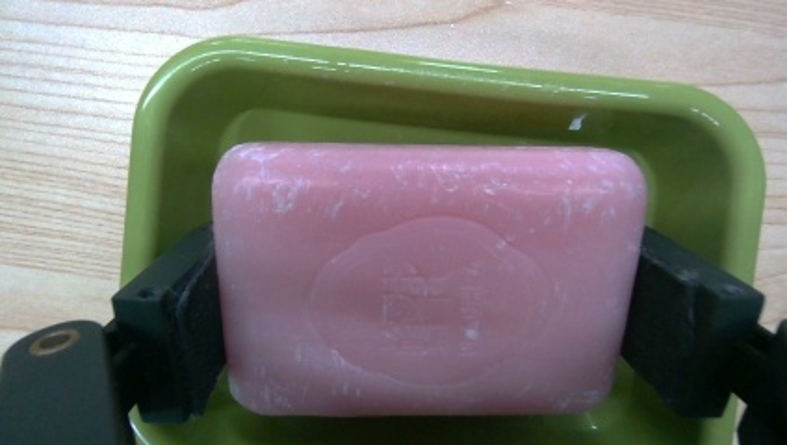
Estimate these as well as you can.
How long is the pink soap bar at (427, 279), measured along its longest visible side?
Maybe 75 millimetres.
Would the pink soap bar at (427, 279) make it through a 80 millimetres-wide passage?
yes
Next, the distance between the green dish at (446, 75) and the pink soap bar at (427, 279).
36 millimetres
